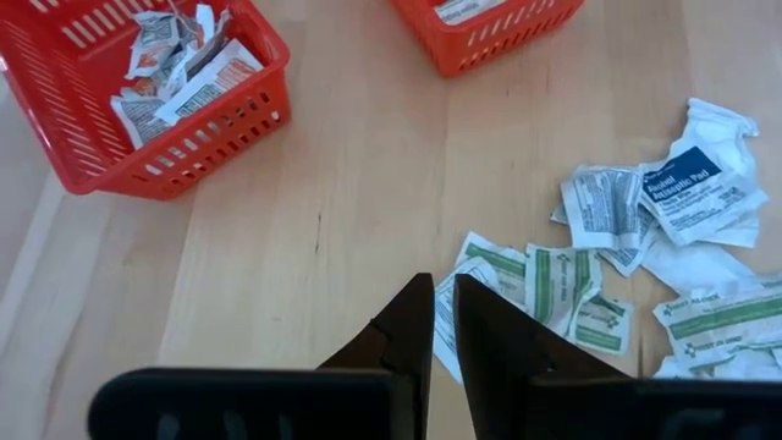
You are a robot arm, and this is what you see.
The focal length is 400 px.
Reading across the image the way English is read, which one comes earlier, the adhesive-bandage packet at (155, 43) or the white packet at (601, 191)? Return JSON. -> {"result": "the adhesive-bandage packet"}
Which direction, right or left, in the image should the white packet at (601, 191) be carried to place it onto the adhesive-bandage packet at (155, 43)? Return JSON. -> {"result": "left"}
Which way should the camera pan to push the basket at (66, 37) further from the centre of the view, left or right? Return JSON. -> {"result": "right"}
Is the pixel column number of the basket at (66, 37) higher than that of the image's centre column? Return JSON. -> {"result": "no"}
